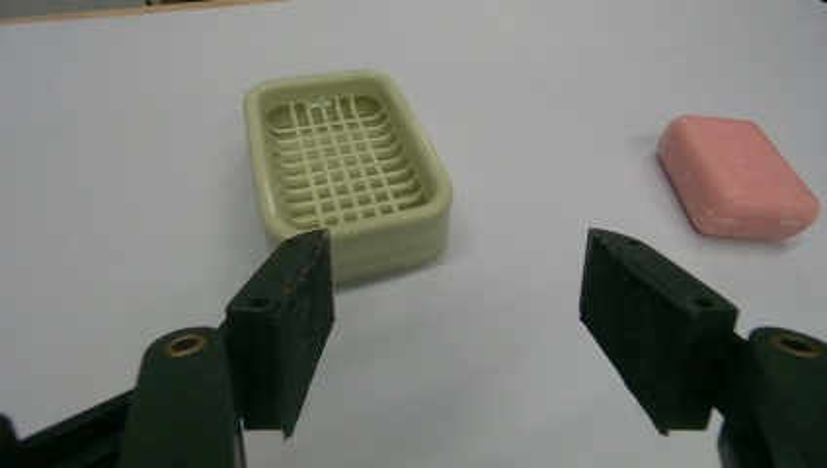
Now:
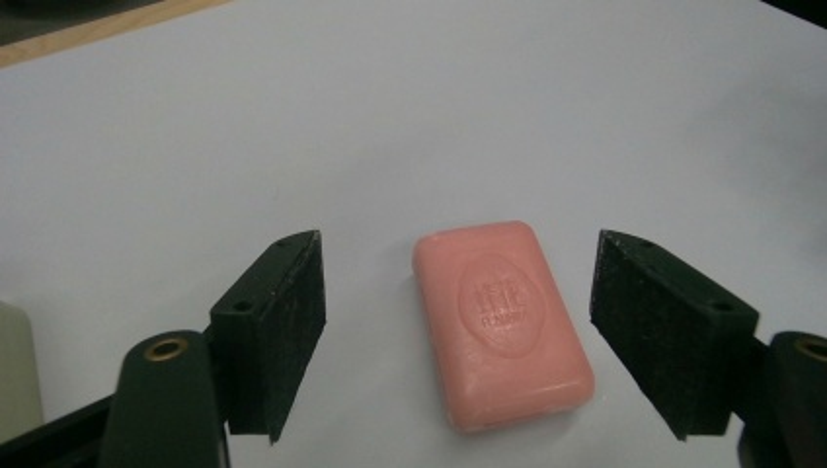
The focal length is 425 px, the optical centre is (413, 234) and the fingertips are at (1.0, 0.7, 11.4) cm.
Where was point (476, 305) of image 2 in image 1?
[728, 155]
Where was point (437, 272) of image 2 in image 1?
[695, 135]
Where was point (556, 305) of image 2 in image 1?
[785, 166]
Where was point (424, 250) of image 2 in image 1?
[681, 123]
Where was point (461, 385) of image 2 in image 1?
[723, 191]
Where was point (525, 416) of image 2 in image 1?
[768, 220]
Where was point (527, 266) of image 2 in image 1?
[760, 143]
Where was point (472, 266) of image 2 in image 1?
[720, 136]
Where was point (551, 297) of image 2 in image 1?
[780, 161]
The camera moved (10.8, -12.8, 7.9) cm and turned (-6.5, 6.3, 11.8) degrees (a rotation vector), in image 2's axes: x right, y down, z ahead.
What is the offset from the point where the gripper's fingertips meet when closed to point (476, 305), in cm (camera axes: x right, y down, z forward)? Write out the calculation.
Same point in image 1: (728, 155)
Lens distortion: small
Without the rotation = (728, 155) rotated by (6.5, -6.3, -11.8) degrees = (644, 55)
Disparity in y = 55 - 305 = -250 px
Pixels from centre = 55 - 234 = -179 px
Depth = (focal length · move down - pixels from centre · move ahead) / disparity = (425 · (-12.8) - (-179) · 7.9) / (-250) = (-5440 - (-1414.1)) / (-250) = -4025.9 / (-250) = 16.1 cm
Right of the camera = (x - centre x) · depth / focal length = (476 - 413) · 16.1 / 425 = 2.4 cm
Down from the camera = (y - centre y) · depth / focal length = (305 - 234) · 16.1 / 425 = 2.7 cm
Offset = (right, down, depth) - fingertips = (2.4, 2.7, 16.1) - (1.0, 0.7, 11.4) = (1.4, 2.0, 4.7) cm
Between the fingers? no
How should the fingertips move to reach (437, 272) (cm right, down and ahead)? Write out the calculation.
Same point in image 1: (695, 135)
Lens distortion: small
Without the rotation = (695, 135) rotated by (6.5, -6.3, -11.8) degrees = (612, 40)
Disparity in y = 40 - 272 = -232 px
Pixels from centre = 40 - 234 = -194 px
Depth = (focal length · move down - pixels from centre · move ahead) / disparity = (425 · (-12.8) - (-194) · 7.9) / (-232) = (-5440 - (-1532.6)) / (-232) = -3907.4 / (-232) = 16.8 cm
Right of the camera = (x - centre x) · depth / focal length = (437 - 413) · 16.8 / 425 = 0.9 cm
Down from the camera = (y - centre y) · depth / focal length = (272 - 234) · 16.8 / 425 = 1.5 cm
Offset = (right, down, depth) - fingertips = (0.9, 1.5, 16.8) - (1.0, 0.7, 11.4) = (-0.1, 0.8, 5.4) cm
Between the fingers? no
